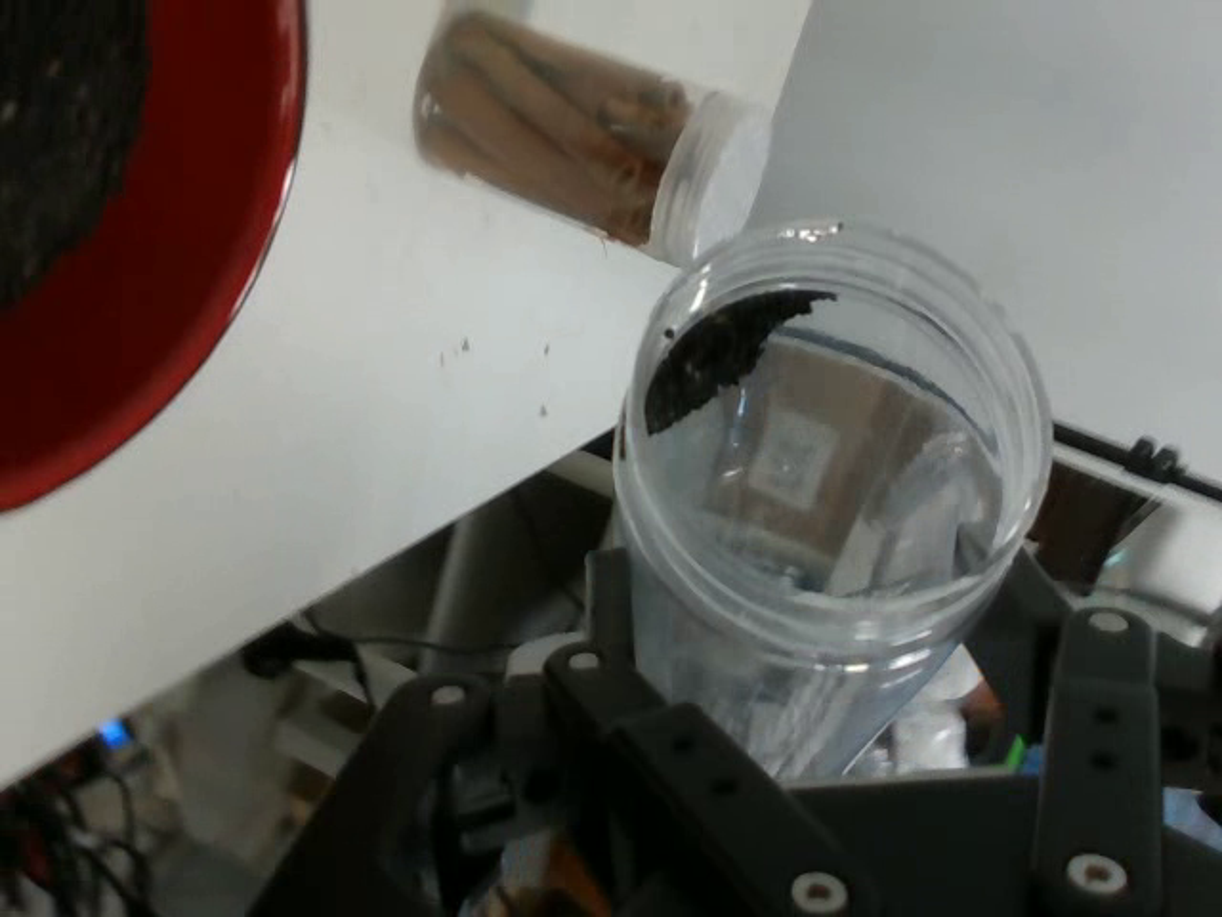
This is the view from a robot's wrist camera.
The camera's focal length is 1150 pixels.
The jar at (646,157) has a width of 5.8 cm.
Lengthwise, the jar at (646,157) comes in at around 13.0 cm.
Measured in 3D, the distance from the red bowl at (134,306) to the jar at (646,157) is 18.9 cm.
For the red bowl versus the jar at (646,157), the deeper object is the jar.
